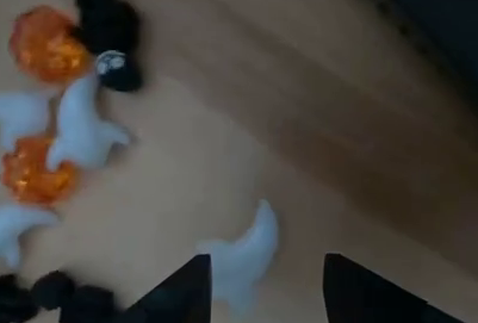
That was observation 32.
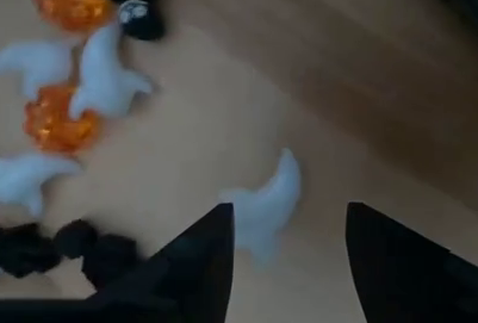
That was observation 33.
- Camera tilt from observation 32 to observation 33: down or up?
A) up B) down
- B
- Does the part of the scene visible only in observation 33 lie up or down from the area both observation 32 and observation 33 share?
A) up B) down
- B
